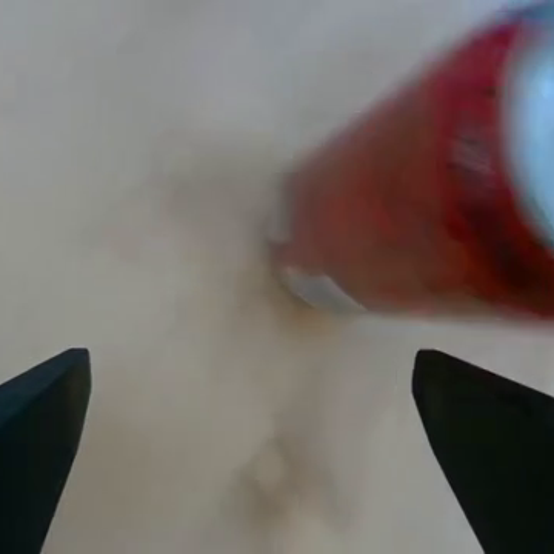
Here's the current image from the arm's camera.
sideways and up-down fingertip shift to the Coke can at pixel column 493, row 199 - Right by 3.8 centimetres, up by 4.0 centimetres
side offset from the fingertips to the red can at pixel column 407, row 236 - Right by 3.3 centimetres
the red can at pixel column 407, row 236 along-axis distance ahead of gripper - 0.7 centimetres
